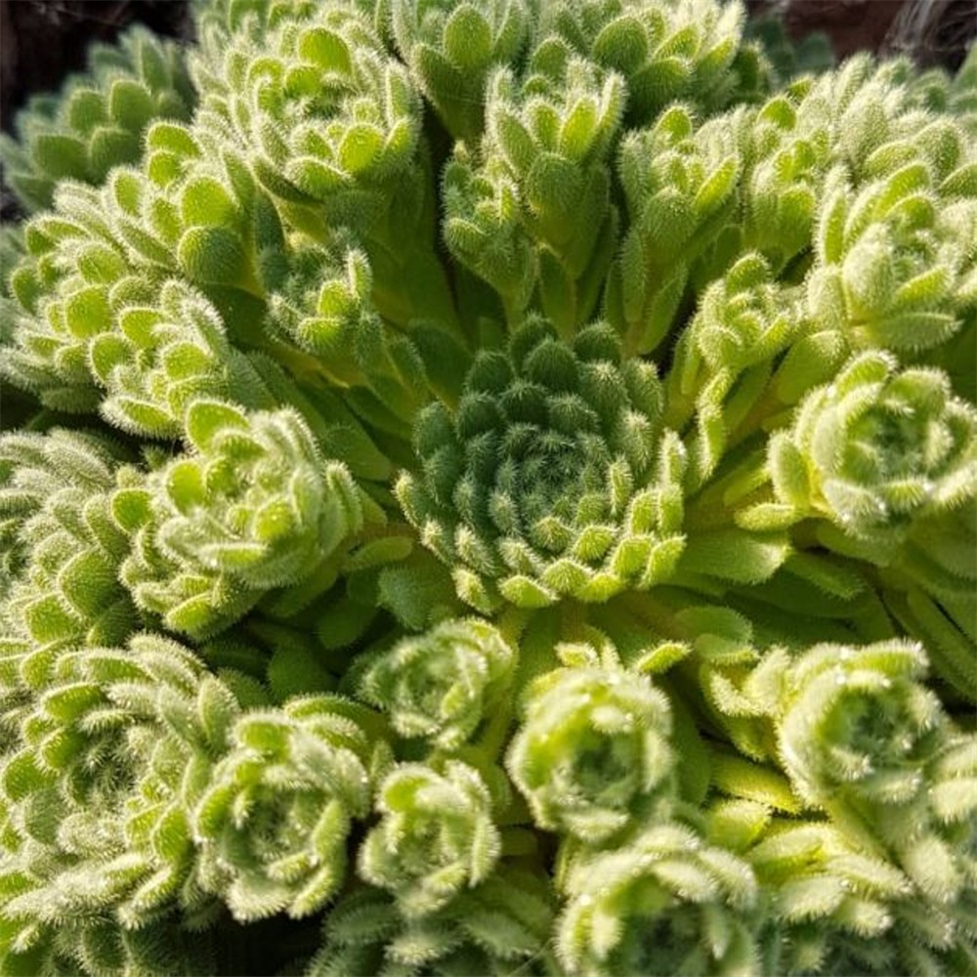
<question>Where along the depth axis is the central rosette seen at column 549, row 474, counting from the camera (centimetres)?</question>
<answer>21.1</answer>
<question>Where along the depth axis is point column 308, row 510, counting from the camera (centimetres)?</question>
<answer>18.8</answer>
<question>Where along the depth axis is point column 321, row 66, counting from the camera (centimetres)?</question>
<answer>22.1</answer>
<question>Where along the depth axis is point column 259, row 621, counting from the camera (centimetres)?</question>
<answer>21.3</answer>
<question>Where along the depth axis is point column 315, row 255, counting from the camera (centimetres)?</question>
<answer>21.5</answer>
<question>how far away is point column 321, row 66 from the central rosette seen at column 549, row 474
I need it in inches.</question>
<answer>2.2</answer>
